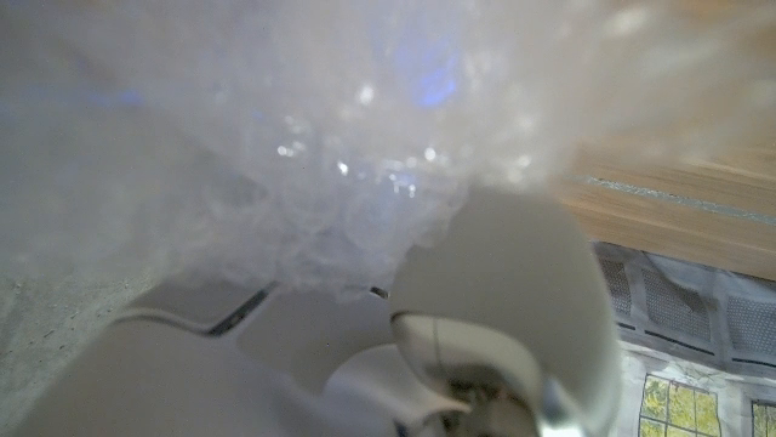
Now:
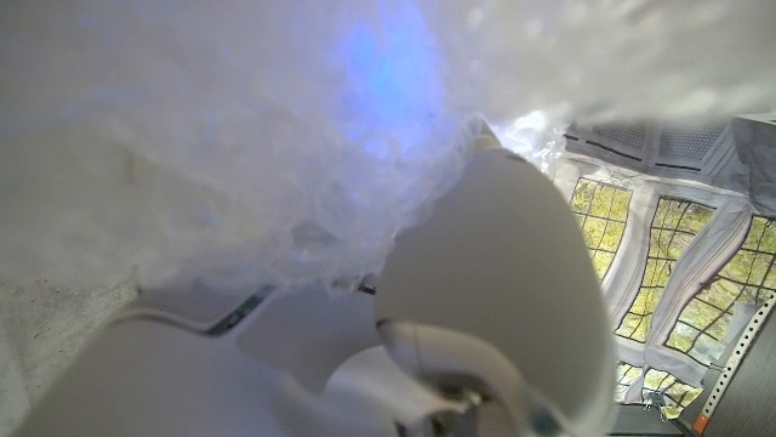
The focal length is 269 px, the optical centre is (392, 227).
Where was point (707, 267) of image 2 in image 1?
out of view
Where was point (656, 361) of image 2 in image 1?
out of view
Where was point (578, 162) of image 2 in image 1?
[642, 355]
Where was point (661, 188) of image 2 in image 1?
[750, 391]
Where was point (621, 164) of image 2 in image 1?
[692, 359]
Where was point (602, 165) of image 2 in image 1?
[670, 360]
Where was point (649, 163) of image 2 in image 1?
[724, 358]
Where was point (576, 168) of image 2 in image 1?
[640, 362]
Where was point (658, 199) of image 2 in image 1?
[752, 405]
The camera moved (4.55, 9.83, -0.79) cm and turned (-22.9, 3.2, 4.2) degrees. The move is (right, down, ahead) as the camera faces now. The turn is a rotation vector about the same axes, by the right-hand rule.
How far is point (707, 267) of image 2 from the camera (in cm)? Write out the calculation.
In image 1: out of view, so can't triangulate
Estimated depth ≈ 71.2 cm
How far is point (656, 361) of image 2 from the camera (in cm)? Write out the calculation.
In image 1: out of view, so can't triangulate
Estimated depth ≈ 78.9 cm
